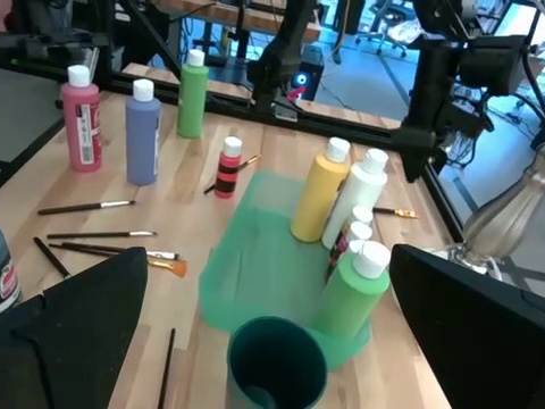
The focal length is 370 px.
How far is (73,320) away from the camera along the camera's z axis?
0.065 metres

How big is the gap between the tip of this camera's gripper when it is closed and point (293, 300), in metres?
0.384

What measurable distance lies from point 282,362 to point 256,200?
295 mm

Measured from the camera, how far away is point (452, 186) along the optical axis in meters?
2.630

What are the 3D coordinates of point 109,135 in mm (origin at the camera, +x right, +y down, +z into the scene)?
(-307, -129, 666)

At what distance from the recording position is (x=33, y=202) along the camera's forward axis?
49.6cm

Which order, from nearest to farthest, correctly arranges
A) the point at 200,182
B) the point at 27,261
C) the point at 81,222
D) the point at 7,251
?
the point at 7,251
the point at 27,261
the point at 81,222
the point at 200,182

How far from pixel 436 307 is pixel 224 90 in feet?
2.909

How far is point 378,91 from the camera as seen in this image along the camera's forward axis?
375.9cm

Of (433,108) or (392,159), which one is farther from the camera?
(392,159)

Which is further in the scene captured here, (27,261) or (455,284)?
(27,261)

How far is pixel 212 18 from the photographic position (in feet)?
5.448

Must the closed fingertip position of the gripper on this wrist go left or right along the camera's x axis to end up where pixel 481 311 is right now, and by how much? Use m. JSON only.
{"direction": "right", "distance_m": 0.039}

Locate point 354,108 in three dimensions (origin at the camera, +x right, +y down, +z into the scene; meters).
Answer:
(0.712, -0.842, 3.276)

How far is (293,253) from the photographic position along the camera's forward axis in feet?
1.782

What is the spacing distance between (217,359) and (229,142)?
0.304 m

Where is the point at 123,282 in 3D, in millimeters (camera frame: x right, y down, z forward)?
(-35, 18, 85)

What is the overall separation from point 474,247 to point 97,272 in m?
0.479

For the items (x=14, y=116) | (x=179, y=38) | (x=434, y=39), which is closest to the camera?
(x=434, y=39)

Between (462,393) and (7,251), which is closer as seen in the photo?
(462,393)

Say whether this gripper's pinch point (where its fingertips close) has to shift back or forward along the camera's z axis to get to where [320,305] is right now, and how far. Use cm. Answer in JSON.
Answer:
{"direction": "forward", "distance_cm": 27.4}

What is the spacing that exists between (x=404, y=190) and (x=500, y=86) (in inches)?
11.45

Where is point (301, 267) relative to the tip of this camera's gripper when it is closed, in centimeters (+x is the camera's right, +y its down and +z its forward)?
(3.8, 7.1, 41.7)

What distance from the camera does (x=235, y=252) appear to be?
518mm

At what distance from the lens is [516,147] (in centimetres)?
348.8

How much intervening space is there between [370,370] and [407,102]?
3673 mm

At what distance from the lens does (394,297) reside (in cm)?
52.6
